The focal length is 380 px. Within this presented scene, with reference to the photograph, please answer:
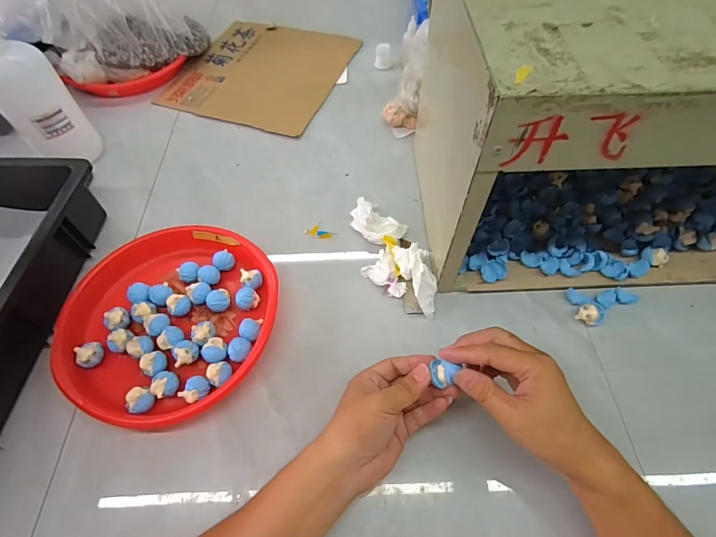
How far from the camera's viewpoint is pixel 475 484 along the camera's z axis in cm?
38.4

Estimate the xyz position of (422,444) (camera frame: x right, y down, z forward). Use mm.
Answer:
(69, 187, 408)

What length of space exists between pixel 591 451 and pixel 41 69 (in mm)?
792

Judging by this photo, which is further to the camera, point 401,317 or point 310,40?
point 310,40

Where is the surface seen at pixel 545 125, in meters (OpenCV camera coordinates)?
(0.141, -0.108, 0.289)

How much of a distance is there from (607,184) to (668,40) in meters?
0.27

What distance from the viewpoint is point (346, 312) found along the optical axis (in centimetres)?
48.7

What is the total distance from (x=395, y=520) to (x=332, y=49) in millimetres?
835

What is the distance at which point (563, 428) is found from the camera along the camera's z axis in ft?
1.02

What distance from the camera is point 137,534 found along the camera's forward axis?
365 mm

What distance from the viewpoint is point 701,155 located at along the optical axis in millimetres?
314

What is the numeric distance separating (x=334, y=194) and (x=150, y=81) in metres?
0.46

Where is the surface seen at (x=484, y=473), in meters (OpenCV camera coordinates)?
(0.128, 0.209, 0.390)

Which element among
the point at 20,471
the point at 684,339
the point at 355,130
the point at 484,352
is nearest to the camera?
the point at 484,352

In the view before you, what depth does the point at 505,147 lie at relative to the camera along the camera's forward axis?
1.003ft

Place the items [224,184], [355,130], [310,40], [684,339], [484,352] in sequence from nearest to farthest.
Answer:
1. [484,352]
2. [684,339]
3. [224,184]
4. [355,130]
5. [310,40]

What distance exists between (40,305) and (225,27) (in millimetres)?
721

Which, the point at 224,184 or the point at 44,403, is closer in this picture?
the point at 44,403

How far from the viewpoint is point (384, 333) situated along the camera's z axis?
0.47m

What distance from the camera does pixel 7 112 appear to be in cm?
53.5

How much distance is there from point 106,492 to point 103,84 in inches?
27.41

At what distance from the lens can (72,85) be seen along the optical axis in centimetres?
69.4
